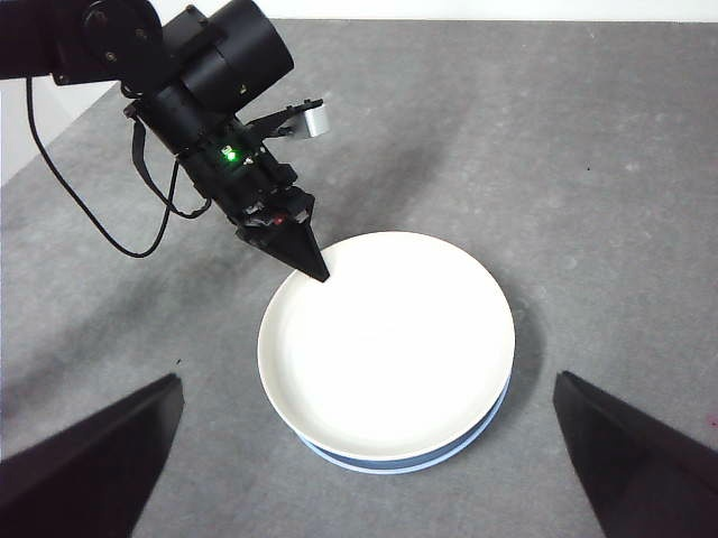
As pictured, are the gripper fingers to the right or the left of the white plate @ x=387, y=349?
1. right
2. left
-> 2
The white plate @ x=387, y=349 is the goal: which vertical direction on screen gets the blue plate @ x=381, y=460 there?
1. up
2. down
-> 1
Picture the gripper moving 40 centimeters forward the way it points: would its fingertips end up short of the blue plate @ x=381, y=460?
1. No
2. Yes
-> 1
